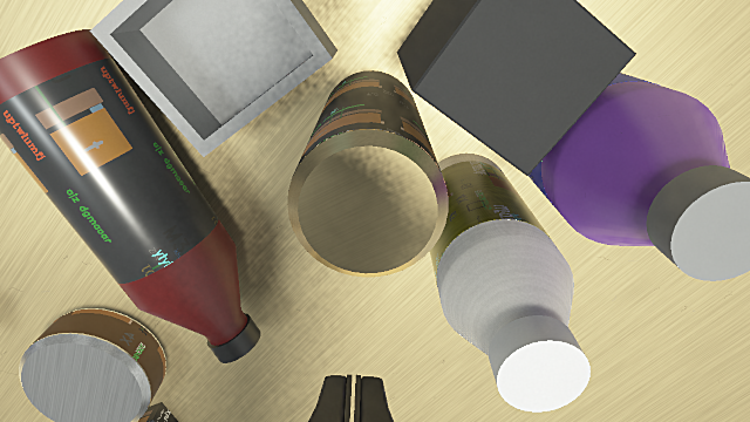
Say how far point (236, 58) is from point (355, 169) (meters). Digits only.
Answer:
0.146
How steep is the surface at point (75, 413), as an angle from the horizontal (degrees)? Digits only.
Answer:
0
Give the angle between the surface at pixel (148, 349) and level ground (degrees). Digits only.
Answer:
90
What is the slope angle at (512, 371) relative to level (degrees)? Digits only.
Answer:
0
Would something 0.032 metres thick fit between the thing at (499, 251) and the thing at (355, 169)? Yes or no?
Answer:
No
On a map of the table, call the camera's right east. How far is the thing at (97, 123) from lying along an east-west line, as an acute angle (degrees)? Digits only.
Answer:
65
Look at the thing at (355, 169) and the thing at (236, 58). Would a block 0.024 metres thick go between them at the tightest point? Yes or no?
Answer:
No
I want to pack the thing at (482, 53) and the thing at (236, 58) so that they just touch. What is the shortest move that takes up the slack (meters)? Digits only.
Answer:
0.032
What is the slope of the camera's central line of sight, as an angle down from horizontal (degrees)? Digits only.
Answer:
66
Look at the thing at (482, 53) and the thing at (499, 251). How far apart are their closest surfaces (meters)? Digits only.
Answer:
0.028
